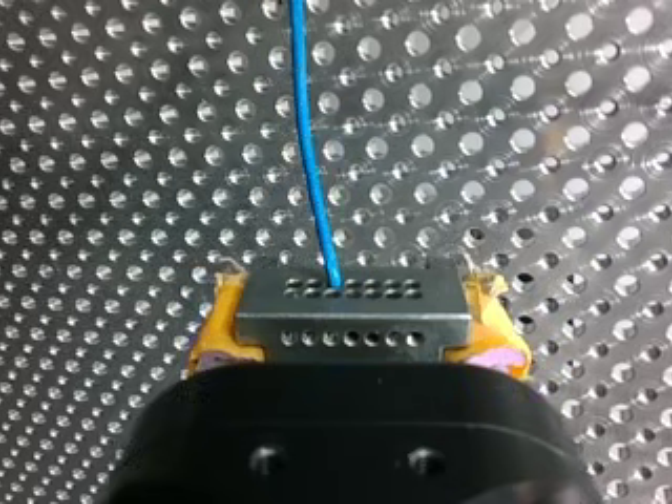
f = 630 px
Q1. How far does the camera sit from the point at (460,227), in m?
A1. 0.266

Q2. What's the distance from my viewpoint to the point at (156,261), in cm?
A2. 33.0

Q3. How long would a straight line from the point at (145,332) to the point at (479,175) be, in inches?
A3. 8.0

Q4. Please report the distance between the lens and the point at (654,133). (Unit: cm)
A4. 22.8

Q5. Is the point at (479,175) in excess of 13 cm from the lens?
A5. Yes

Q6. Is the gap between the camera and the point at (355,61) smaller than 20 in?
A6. Yes

